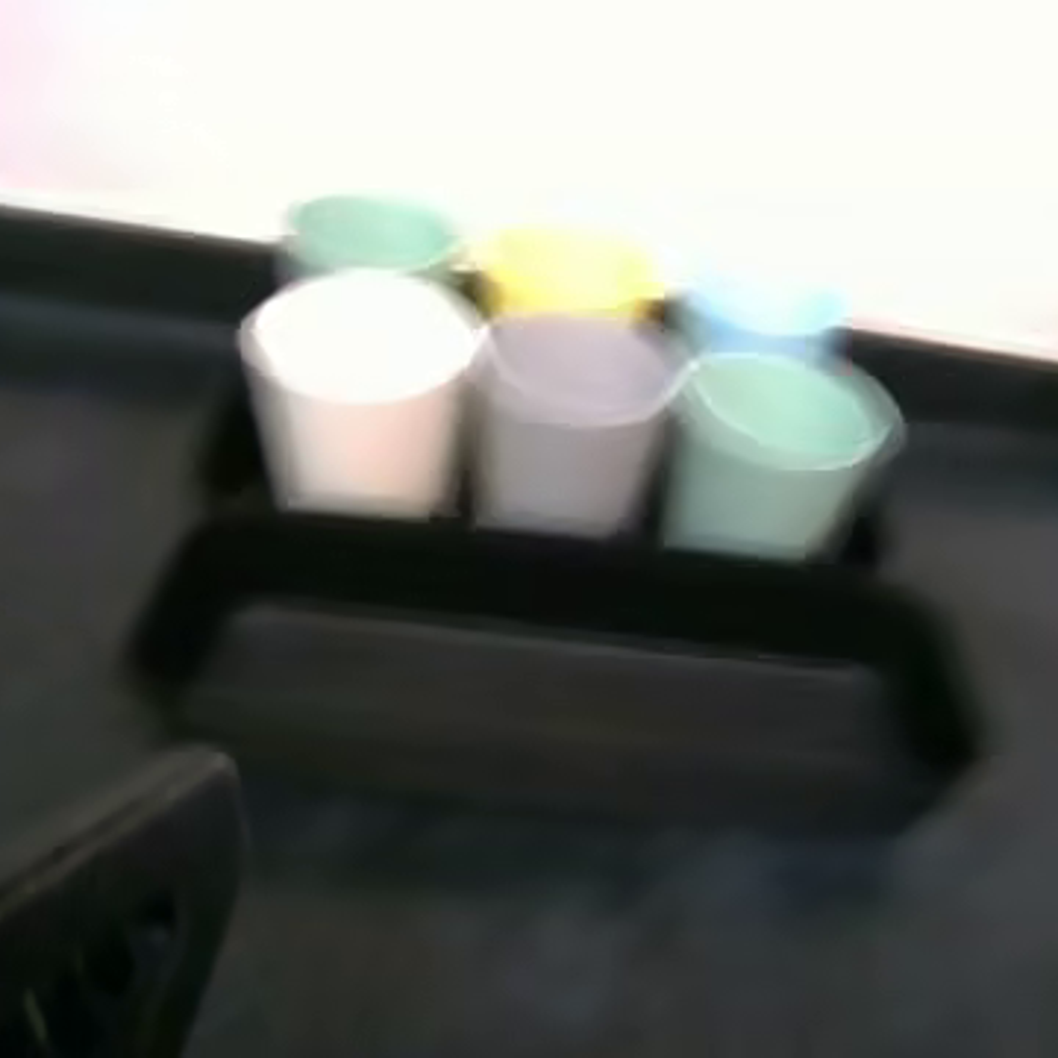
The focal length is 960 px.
To grab the white cup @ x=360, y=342, should the gripper move toward the right or left side of the image?
left
Would the white cup be right of centre in a horizontally flipped copy of this image?
yes
